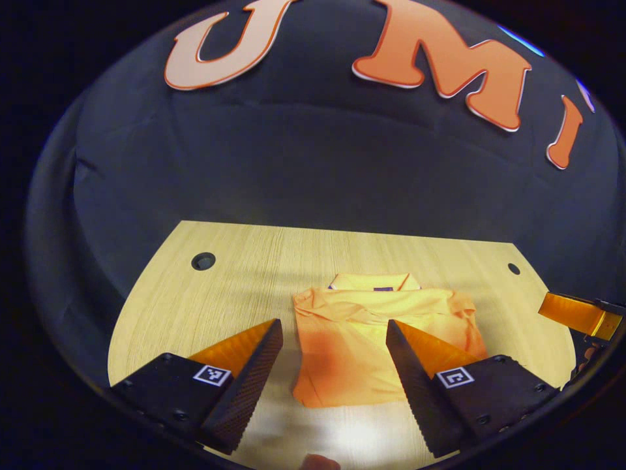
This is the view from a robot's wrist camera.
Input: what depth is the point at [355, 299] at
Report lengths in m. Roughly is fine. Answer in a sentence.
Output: Seen from the camera, the point at [355, 299] lies at a depth of 0.33 meters.
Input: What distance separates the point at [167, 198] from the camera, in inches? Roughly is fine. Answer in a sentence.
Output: In camera coordinates, the point at [167, 198] has a depth of 17 inches.
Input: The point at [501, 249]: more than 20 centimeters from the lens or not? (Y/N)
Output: Y.
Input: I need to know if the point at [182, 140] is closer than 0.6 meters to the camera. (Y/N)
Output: Y.
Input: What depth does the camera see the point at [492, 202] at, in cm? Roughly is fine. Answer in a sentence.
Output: Along the camera's viewing axis, the point at [492, 202] is 39 centimeters out.
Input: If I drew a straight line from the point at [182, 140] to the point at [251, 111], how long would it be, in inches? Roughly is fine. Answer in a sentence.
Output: distance from the point at [182, 140] to the point at [251, 111] is roughly 7 inches
